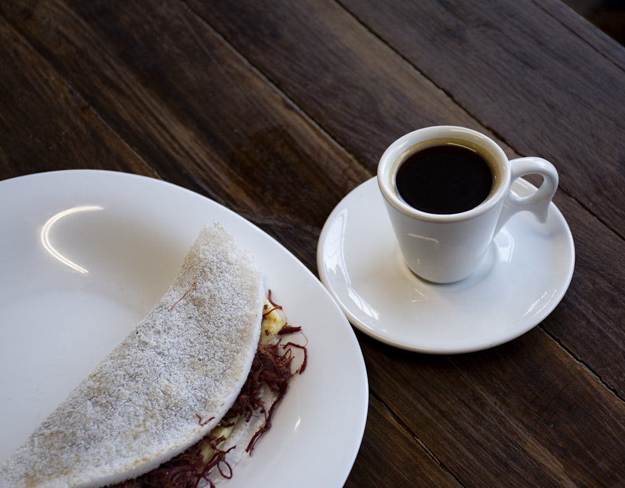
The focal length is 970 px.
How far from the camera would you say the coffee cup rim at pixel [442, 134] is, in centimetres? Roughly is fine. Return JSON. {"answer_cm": 45}
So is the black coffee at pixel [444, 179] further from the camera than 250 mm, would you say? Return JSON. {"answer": true}
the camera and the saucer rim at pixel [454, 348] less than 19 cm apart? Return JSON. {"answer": false}
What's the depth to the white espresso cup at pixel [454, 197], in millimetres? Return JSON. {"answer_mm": 438}
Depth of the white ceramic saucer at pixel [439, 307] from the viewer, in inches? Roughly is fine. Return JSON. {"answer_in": 18}
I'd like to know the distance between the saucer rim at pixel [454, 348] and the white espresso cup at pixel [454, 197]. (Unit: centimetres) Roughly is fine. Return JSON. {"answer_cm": 7}
